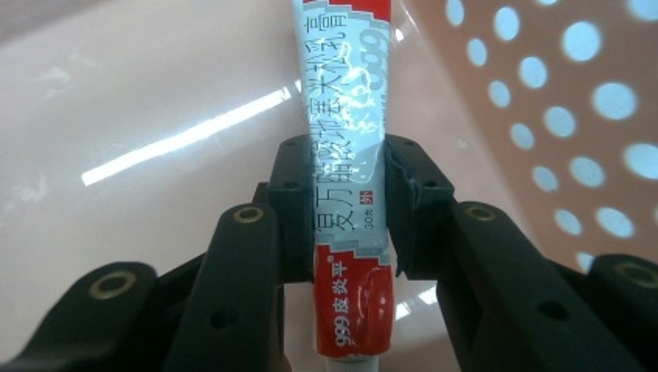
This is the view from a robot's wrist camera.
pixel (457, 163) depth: 4.9 inches
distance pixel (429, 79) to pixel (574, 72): 2.0 inches
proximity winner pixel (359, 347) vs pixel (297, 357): pixel (359, 347)
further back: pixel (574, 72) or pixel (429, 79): pixel (429, 79)
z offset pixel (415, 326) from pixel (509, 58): 1.0 inches
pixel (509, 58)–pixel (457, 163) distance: 1.6 inches
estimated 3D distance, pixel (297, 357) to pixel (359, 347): 1.3 inches
